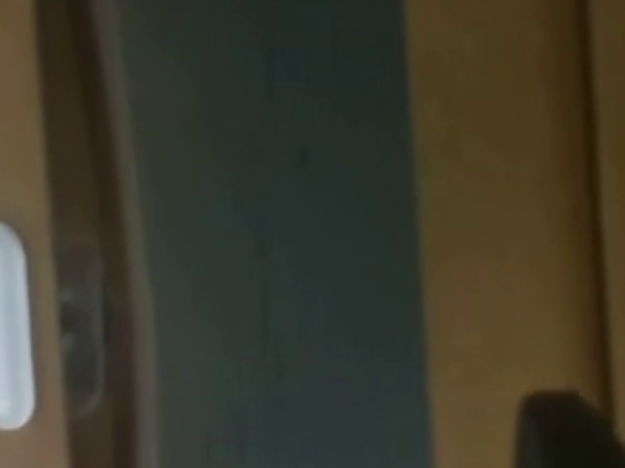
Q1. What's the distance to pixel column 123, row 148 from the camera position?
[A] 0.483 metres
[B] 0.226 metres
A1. B

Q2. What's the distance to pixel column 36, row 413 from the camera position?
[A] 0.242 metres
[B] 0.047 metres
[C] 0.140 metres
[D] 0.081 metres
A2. A

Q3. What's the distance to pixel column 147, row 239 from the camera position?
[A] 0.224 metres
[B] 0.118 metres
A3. A

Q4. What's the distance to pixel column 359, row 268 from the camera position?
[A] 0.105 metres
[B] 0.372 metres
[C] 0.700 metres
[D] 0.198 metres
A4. D

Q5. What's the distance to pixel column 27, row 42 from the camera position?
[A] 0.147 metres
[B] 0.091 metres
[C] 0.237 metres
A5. C

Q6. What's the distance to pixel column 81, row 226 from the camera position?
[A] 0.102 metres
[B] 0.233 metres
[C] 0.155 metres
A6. B

